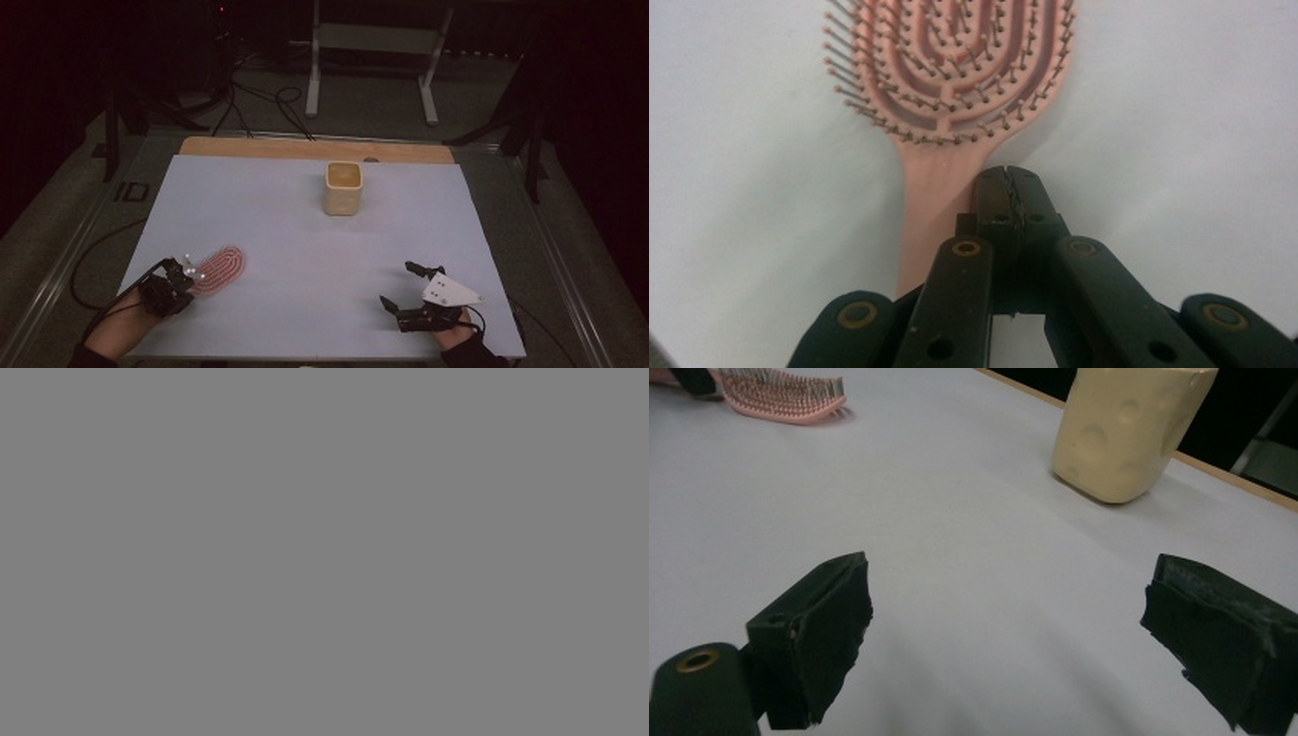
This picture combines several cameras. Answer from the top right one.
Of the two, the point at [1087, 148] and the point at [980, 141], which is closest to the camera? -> The point at [980, 141]
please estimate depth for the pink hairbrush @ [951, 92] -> 10.2 centimetres
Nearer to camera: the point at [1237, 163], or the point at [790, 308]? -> The point at [1237, 163]
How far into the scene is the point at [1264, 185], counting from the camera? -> 10.8 centimetres
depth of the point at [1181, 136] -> 11.0 centimetres
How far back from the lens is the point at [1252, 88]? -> 10.6 centimetres
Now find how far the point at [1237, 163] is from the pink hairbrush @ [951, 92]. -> 9.6 centimetres
